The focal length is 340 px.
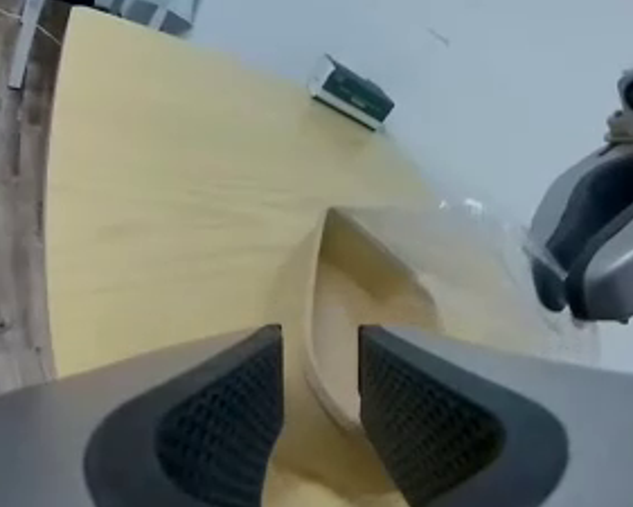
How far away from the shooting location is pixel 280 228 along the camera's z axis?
28.0 centimetres

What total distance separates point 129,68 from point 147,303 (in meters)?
0.268

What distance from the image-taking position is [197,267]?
0.680 ft

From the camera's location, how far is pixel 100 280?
0.163 meters

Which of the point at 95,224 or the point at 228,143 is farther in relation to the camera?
the point at 228,143

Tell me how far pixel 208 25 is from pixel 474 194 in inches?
47.26

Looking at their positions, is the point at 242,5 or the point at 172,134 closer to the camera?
the point at 172,134

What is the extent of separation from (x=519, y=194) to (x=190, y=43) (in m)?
0.612

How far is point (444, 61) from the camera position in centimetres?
59.1

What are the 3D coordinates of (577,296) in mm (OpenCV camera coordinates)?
(83, 18, 96)

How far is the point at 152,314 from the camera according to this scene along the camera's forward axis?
0.171 metres

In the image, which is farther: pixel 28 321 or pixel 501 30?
pixel 28 321

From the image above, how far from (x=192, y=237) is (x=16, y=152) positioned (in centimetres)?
117.7

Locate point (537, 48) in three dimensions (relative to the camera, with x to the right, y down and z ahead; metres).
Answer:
(0.411, -0.351, 0.475)

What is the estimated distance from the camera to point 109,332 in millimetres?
151

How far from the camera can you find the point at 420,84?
2.082 ft

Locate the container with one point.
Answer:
(350, 305)

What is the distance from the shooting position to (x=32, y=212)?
83.6 cm
